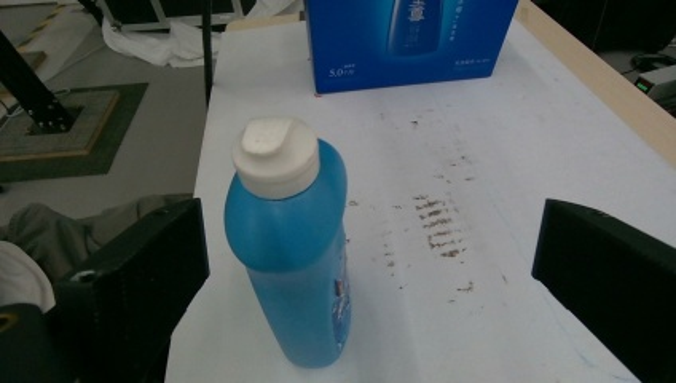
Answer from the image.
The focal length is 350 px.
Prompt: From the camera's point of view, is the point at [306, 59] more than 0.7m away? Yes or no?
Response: no

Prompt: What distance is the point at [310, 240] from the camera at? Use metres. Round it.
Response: About 0.14m.

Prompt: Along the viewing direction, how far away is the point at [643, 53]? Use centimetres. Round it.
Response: Around 165cm.

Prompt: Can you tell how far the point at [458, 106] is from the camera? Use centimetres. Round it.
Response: The point at [458, 106] sits about 44cm away.

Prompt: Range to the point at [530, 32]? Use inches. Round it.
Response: The depth is 23in.

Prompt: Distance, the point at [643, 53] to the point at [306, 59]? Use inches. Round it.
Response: Best guess: 76in.

